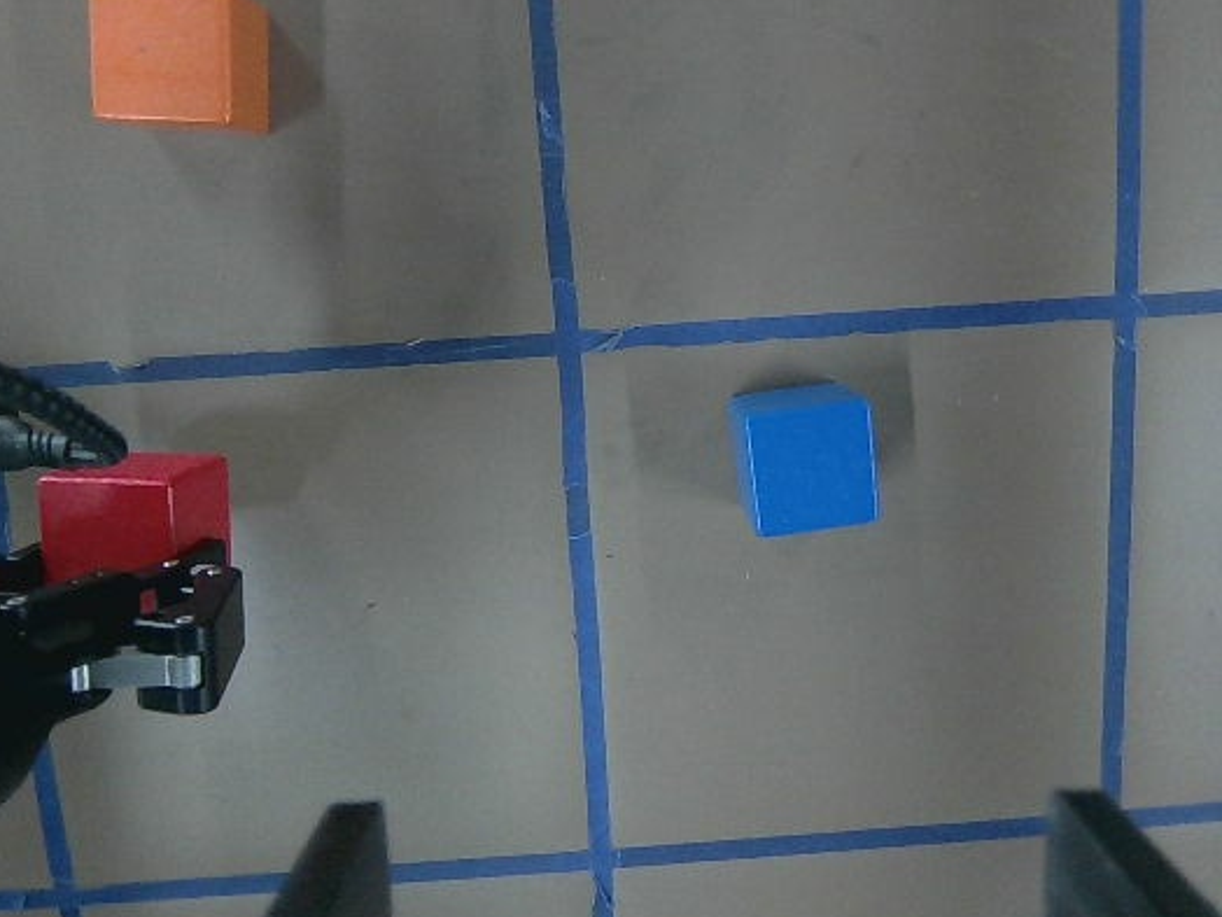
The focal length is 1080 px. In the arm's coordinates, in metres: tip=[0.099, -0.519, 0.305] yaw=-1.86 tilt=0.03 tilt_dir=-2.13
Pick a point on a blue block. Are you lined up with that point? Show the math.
Blue block: pixel (808, 460)
Going straight down, the gripper lands at: (637, 479)
Gap right in the picture: about 0.064 m
Gap up in the picture: about 0.014 m
Picture right, in the arm's axes = (cos(yaw), sin(yaw)) = (cos(-1.86), sin(-1.86)) = (-0.285, -0.958)
Picture up, in the arm's axes = (-sin(yaw), cos(yaw)) = (0.958, -0.285)
Move = gap right * picture right + gap up * picture up = 0.064 * (-0.285, -0.958) + 0.014 * (0.958, -0.285) = (-0.005, -0.065) m
Target = tip + move = (0.099, -0.519) + (-0.005, -0.065) = (0.094, -0.584) m
Distance to move = sqrt((-0.005)^2 + (-0.065)^2) = 0.065 m
Lined up (within 0.02 m)? 0.065 >= 0.02, so no
